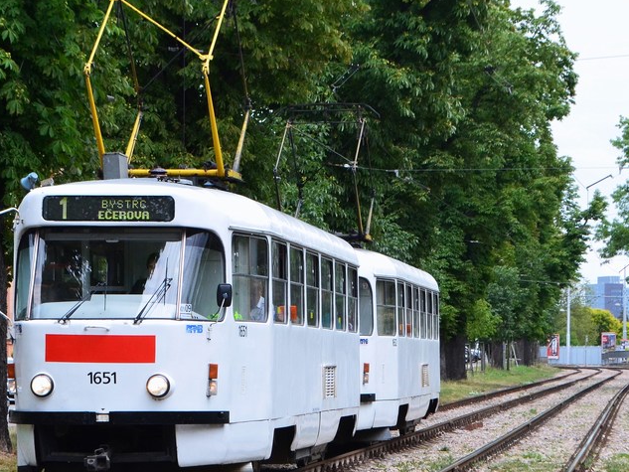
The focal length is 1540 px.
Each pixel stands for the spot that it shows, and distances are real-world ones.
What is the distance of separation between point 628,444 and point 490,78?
1937 cm

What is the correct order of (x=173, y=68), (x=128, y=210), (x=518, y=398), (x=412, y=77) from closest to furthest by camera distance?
(x=128, y=210) < (x=173, y=68) < (x=412, y=77) < (x=518, y=398)

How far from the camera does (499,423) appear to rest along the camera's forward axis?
33.5m

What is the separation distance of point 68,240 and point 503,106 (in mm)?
33981

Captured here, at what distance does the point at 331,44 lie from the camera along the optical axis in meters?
28.7

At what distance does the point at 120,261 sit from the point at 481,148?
33239mm

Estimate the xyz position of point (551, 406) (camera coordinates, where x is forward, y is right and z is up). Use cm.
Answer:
(4208, 637, -459)

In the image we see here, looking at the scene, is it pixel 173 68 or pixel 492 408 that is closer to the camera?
pixel 173 68

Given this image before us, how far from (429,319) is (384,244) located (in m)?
11.0

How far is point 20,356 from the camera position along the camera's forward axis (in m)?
13.9

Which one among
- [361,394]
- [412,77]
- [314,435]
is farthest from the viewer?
[412,77]

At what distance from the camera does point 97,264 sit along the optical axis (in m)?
13.9

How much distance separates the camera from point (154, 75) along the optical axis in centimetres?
2820

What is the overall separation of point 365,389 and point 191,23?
8.58m

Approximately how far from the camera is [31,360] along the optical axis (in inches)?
539

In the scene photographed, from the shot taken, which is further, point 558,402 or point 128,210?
point 558,402

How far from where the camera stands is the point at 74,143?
18.1 m

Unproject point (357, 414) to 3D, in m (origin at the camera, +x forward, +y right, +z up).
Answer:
(21.59, 0.59, -2.49)

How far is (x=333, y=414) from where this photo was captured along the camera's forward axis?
19.3 m

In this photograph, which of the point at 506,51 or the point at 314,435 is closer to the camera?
the point at 314,435

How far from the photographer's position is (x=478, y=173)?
49326 millimetres

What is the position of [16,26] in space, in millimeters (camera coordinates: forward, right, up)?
(16825, -3295, 2322)

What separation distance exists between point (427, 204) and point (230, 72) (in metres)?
16.1
